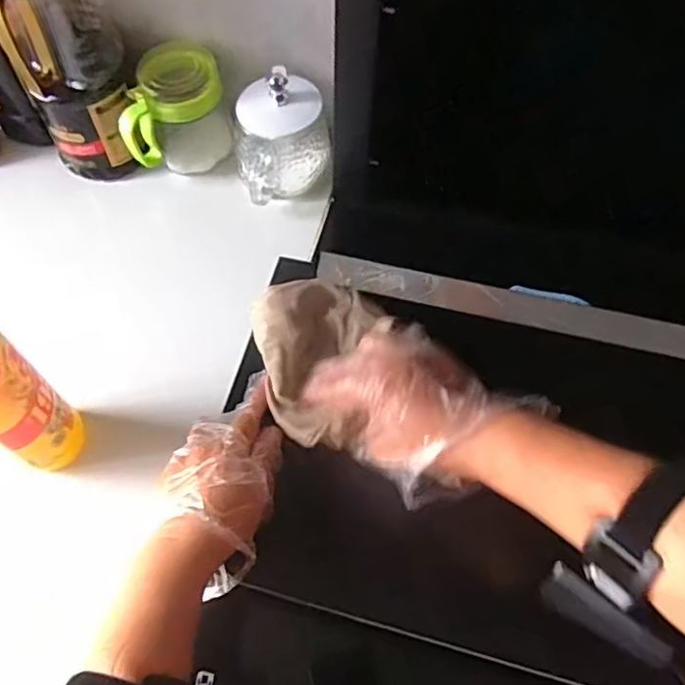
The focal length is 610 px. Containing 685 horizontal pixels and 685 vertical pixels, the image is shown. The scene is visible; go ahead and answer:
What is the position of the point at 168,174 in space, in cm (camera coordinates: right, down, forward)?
(-18.8, -17.9, 65.0)

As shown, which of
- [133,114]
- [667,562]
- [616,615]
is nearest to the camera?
[667,562]

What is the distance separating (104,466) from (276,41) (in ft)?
2.06

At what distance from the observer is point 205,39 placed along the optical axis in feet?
2.07

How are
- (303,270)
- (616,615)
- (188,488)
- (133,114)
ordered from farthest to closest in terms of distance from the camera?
(133,114) → (303,270) → (188,488) → (616,615)

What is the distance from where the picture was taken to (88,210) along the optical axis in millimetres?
670

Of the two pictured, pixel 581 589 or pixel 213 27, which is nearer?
pixel 581 589

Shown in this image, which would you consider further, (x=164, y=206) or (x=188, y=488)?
(x=164, y=206)

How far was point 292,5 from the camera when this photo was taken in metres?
0.56

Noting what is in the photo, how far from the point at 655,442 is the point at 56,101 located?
0.76 meters

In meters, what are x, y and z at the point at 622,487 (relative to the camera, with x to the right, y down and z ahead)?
(0.144, 0.076, 0.322)

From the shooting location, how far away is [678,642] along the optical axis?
0.32 meters

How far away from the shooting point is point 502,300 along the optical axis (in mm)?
506

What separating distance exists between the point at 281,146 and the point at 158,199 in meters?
0.15

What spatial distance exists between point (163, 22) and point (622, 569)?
641mm

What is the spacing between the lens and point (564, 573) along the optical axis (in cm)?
35.5

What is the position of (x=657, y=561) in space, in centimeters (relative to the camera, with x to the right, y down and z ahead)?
(15.4, 10.8, 30.4)

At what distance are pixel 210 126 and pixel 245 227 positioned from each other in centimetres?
10.9

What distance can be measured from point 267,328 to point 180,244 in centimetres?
24.8

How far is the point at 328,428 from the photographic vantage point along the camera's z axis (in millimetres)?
405

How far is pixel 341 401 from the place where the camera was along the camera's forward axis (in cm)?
40.8

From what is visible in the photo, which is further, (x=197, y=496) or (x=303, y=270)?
(x=303, y=270)

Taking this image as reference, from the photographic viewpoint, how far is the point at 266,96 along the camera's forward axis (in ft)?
1.93
